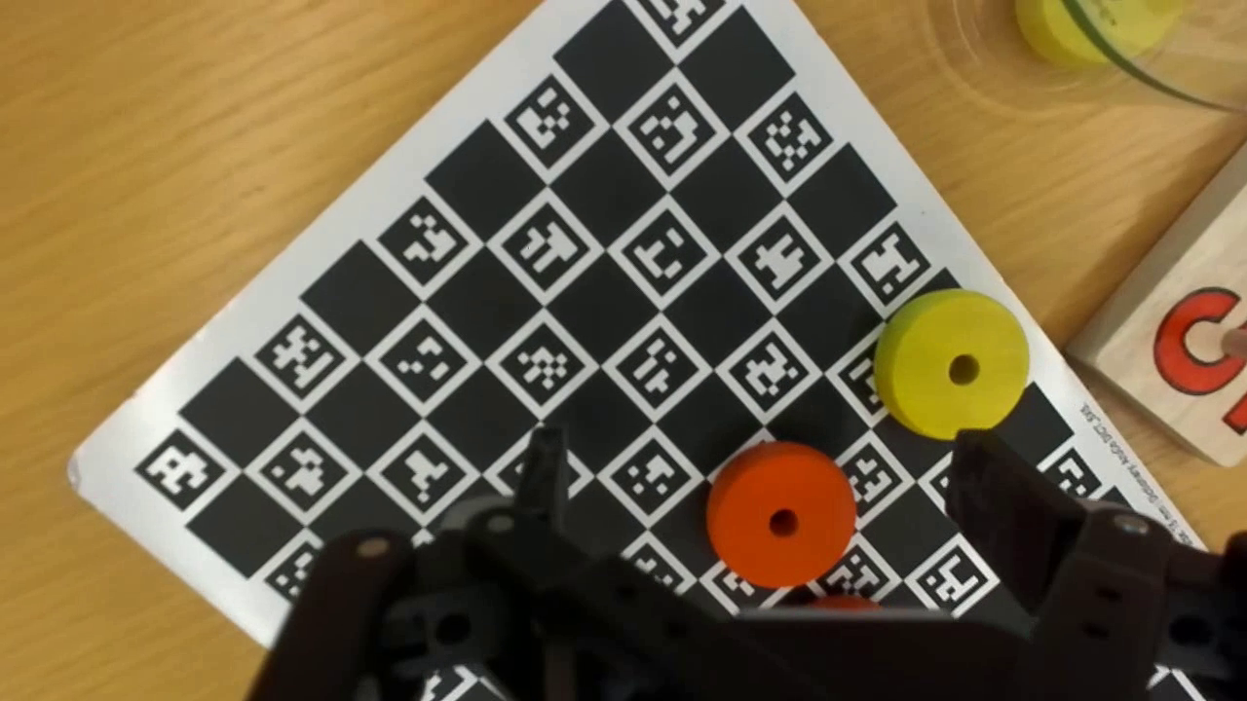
Operator: Splitting the photo down the middle, which half would be wrong to throw away if the yellow block at x=952, y=361 is needed, left or right?
(A) right (B) left
Robot: A
Operator: Which way must the camera pan, left or right, for the yellow block at x=952, y=361 to leave the frame without ever passing the middle?
(A) right (B) left
Robot: B
